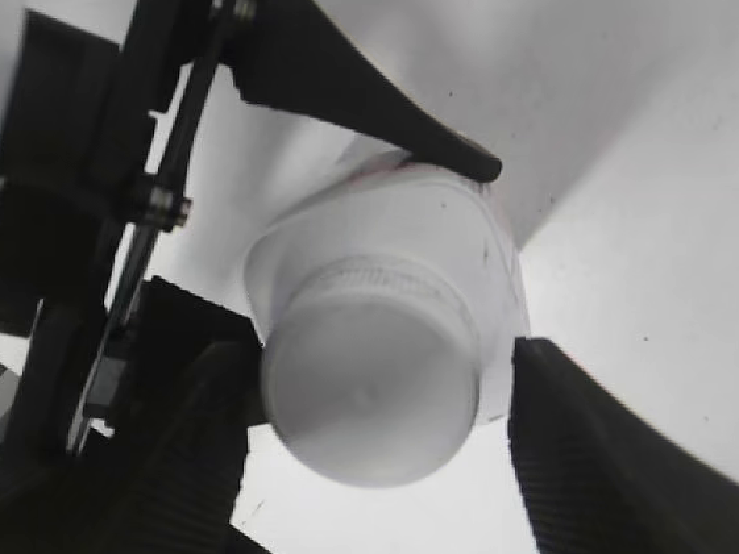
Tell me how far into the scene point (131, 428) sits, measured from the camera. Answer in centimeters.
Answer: 8.9 cm
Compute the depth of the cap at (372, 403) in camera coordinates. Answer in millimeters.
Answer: 114 mm
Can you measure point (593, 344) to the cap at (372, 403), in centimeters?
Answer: 14.1 cm
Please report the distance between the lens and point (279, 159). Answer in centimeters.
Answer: 22.8 cm
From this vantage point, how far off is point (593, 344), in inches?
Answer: 9.0 in
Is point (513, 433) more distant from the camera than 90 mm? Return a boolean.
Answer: true
